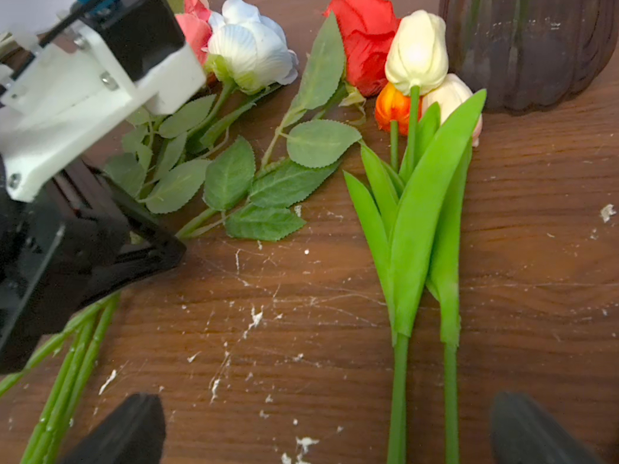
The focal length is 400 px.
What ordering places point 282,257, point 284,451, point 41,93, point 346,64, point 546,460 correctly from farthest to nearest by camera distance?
point 346,64, point 282,257, point 284,451, point 41,93, point 546,460

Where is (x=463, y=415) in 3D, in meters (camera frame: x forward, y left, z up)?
(0.178, -0.065, -0.072)

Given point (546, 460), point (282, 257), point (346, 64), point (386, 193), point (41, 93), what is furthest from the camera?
point (346, 64)

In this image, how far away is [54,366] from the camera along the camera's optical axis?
9.91 inches

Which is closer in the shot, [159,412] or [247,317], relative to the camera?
[159,412]

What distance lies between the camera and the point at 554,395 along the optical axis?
6.76 inches

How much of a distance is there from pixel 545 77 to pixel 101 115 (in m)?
0.230

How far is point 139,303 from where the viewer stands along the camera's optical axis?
0.259 meters

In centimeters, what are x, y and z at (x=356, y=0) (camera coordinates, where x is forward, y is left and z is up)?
(26.4, -3.3, 15.1)

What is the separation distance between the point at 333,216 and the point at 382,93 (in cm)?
8.0

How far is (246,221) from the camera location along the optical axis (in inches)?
10.37

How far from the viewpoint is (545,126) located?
0.242 metres

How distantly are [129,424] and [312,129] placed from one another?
0.706ft

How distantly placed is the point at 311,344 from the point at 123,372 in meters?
0.112

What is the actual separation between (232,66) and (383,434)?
0.857 ft

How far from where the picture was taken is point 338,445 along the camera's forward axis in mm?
185

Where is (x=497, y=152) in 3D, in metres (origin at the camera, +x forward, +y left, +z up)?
(0.242, -0.115, 0.046)

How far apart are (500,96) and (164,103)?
19.2 cm

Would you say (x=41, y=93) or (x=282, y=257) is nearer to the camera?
(x=41, y=93)

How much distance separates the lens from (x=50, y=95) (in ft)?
0.519

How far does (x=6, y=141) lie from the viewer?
0.159 m

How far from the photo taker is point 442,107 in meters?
0.229

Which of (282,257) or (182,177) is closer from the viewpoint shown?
(282,257)
